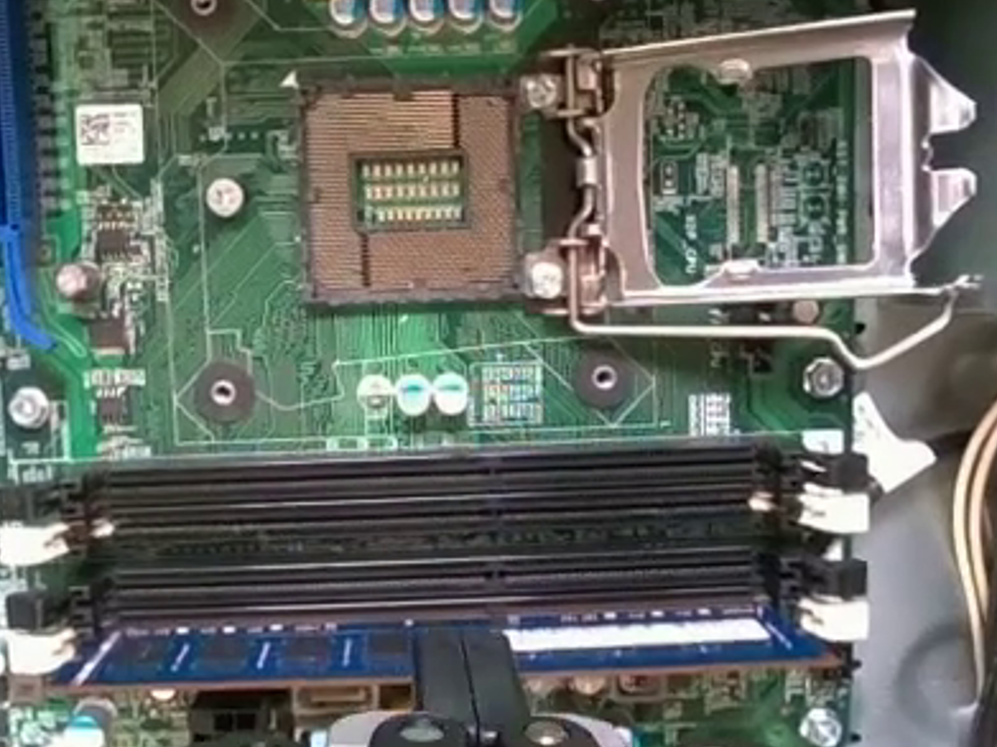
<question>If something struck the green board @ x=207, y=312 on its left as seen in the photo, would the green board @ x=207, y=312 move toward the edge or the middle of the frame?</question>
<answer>the middle</answer>
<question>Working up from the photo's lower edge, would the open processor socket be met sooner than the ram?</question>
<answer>no</answer>
